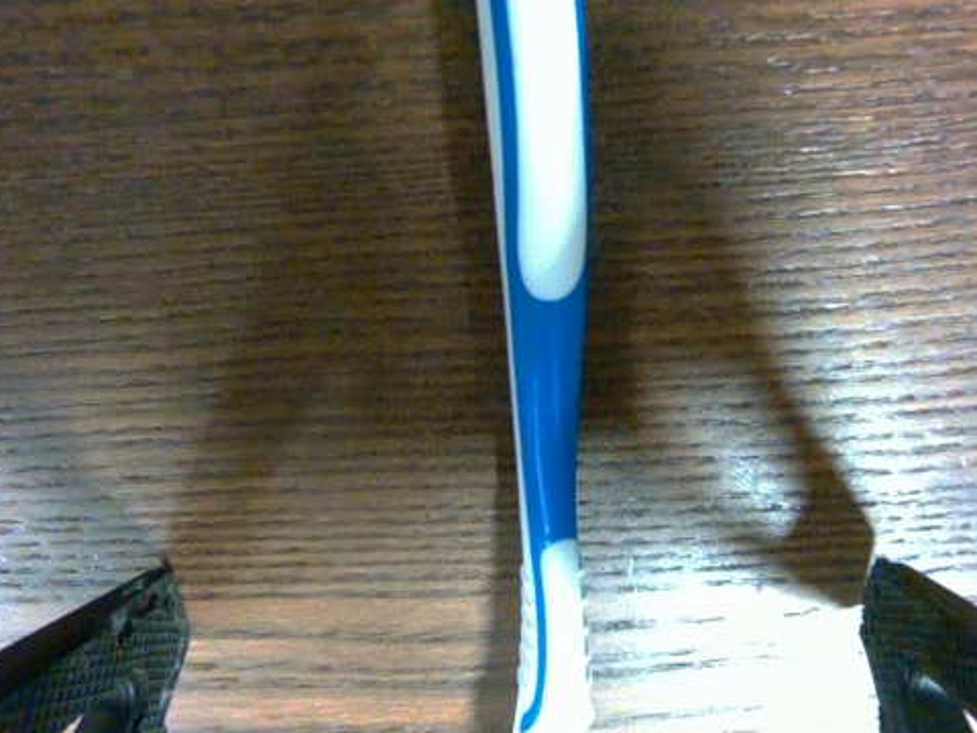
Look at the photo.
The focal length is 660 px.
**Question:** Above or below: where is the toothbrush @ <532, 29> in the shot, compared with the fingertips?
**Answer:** above

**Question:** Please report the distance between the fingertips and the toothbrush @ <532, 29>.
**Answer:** approximately 7.4 cm

